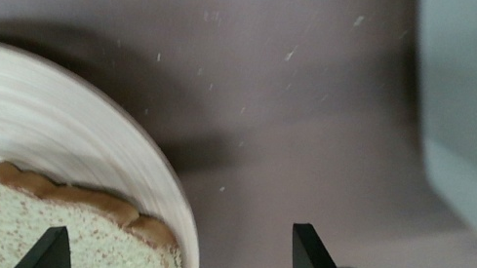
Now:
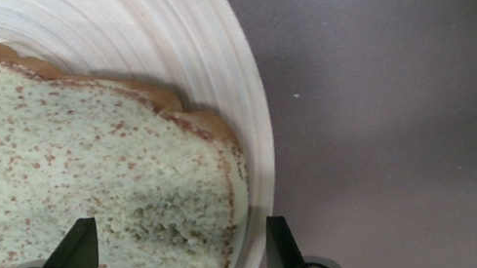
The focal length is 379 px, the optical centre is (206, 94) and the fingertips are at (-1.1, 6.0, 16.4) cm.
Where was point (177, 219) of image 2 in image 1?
out of view
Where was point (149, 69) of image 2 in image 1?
[115, 185]
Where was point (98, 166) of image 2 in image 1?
[81, 253]
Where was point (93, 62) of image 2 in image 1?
[74, 175]
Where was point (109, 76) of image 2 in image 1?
[86, 187]
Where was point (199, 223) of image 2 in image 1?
out of view
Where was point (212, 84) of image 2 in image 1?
[156, 201]
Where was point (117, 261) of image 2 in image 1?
out of view
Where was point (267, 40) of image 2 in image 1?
[202, 153]
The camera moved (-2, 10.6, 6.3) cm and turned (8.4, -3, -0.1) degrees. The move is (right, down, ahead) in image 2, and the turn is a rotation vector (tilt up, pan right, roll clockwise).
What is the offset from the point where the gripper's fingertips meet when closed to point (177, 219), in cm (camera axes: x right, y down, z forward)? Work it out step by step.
Same point in image 1: out of view, so can't triangulate
Depth by eye ≈ 16.6 cm
Right of the camera = (x - centre x) · depth / focal length = (177 - 206) · 16.6 / 379 = -1.3 cm
Down from the camera = (y - centre y) · depth / focal length = (219 - 94) · 16.6 / 379 = 5.5 cm
From the fingertips = (right, down, depth) - fingertips = (-1.3, 5.5, 16.6) - (-1.1, 6.0, 16.4) = (-0.2, -0.5, 0.2) cm
Would closing now pinch that exact spot? yes
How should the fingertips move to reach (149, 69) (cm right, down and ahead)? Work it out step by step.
Same point in image 1: (115, 185)
Lens distortion: small
Without the rotation = (115, 185) rotated by (-8.4, 3, 0.1) degrees = (132, 245)
Disparity in y = 245 - 69 = 176 px
Pixels from centre = 245 - 94 = 151 px
Depth = (focal length · move down - pixels from centre · move ahead) / disparity = (379 · 10.6 - 151 · 6.3) / 176 = (4017.4 - 951.3) / 176 = 3066.1 / 176 = 17.4 cm
Right of the camera = (x - centre x) · depth / focal length = (149 - 206) · 17.4 / 379 = -2.6 cm
Down from the camera = (y - centre y) · depth / focal length = (69 - 94) · 17.4 / 379 = -1.1 cm
From the fingertips = (right, down, depth) - fingertips = (-2.6, -1.1, 17.4) - (-1.1, 6.0, 16.4) = (-1.5, -7.1, 1.0) cm
Would closing now pinch that exact spot? no
